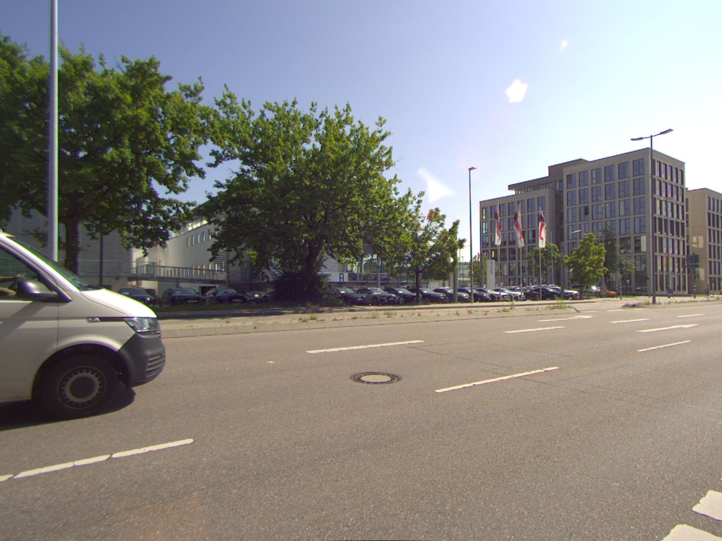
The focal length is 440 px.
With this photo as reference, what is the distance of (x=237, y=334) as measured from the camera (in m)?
10.2

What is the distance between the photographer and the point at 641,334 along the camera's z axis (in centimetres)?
1125

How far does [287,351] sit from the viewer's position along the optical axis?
27.4ft

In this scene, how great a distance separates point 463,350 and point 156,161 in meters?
14.4

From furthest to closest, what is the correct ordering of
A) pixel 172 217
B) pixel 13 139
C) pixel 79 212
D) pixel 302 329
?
1. pixel 172 217
2. pixel 79 212
3. pixel 13 139
4. pixel 302 329

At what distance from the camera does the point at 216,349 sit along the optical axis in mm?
8320

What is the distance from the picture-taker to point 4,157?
17.1 metres

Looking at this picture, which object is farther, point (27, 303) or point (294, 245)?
point (294, 245)

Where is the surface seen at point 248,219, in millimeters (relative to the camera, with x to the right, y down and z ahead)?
(-5882, -2579, 23563)

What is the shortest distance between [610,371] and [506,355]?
71.1 inches

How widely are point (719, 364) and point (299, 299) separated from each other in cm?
2203

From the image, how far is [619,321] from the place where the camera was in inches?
569

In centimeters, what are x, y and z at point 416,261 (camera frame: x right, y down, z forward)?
(400, -65, 3202)

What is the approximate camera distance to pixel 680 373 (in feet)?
22.0

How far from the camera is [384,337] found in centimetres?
1013

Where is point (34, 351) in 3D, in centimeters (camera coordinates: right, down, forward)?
(-323, 78, 455)

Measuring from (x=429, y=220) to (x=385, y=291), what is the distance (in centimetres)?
642

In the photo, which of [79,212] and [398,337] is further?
[79,212]

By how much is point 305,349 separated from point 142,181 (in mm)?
13113

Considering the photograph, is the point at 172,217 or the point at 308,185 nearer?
the point at 172,217

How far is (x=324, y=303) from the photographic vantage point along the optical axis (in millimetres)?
26831

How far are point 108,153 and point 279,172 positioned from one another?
920cm

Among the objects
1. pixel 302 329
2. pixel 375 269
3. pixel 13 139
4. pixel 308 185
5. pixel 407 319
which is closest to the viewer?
pixel 302 329
